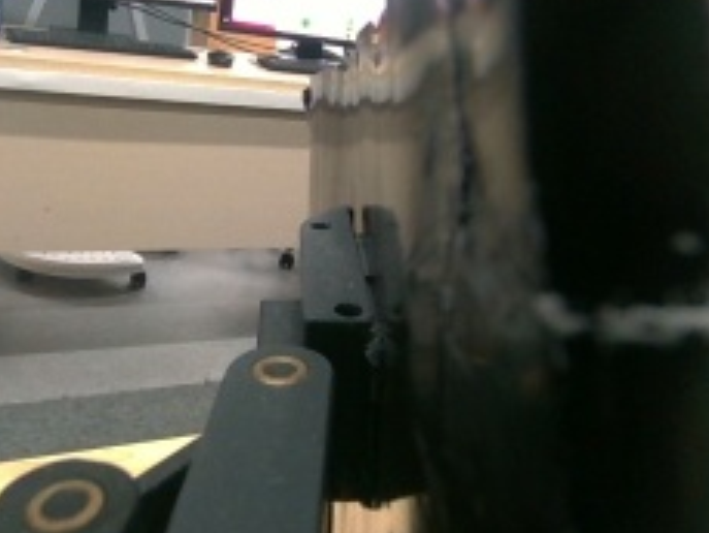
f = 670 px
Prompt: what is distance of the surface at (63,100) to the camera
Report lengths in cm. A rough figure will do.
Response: 128 cm

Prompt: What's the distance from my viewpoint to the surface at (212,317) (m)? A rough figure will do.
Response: 1.91 m

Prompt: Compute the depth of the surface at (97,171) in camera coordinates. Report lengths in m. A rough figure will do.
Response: 1.37 m

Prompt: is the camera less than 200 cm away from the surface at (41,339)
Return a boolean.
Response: true

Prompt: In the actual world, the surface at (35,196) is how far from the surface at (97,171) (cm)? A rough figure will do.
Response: 14 cm

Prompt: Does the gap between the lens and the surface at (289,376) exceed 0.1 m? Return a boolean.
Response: false

